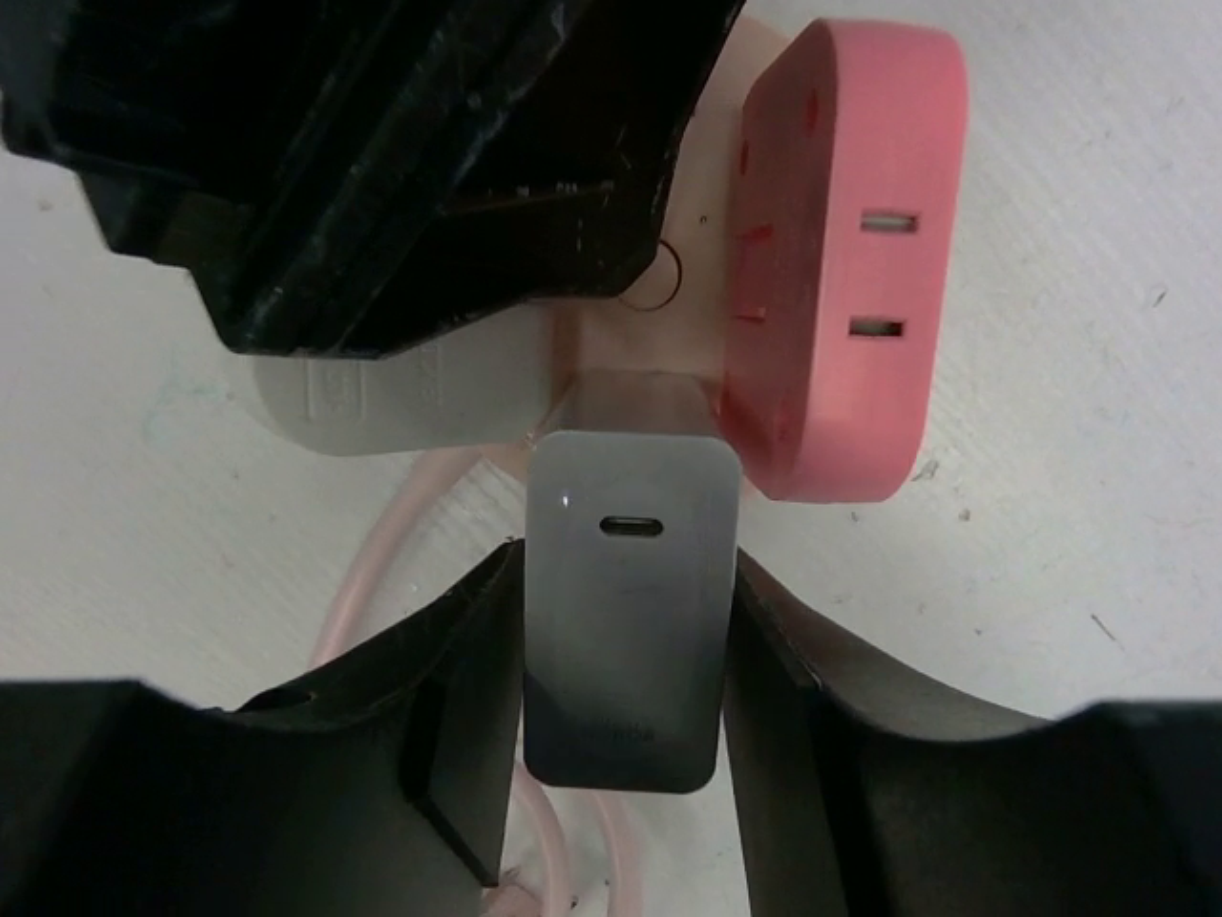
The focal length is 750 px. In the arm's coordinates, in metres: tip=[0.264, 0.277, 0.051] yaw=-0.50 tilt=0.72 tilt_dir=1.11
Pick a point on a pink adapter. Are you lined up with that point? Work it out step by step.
Pink adapter: pixel (854, 123)
Where the gripper would land, going straight down: (619, 560)
Error right in the image ≈ 0.035 m
Error up in the image ≈ 0.072 m
Image right, in the arm's axes = (cos(yaw), sin(yaw)) = (cos(-0.50), sin(-0.50)) = (0.878, -0.479)
Image up, in the arm's axes = (-sin(yaw), cos(yaw)) = (0.479, 0.878)
Move = error right × image right + error up × image up = 0.035 × (0.878, -0.479) + 0.072 × (0.479, 0.878) = (0.065, 0.046) m
Target = tip + move = (0.264, 0.277) + (0.065, 0.046) = (0.329, 0.323) m
Distance to move = √(0.065² + 0.046²) = 0.080 m
Lined up (within 0.02 m)? 0.080 ≥ 0.02, so no
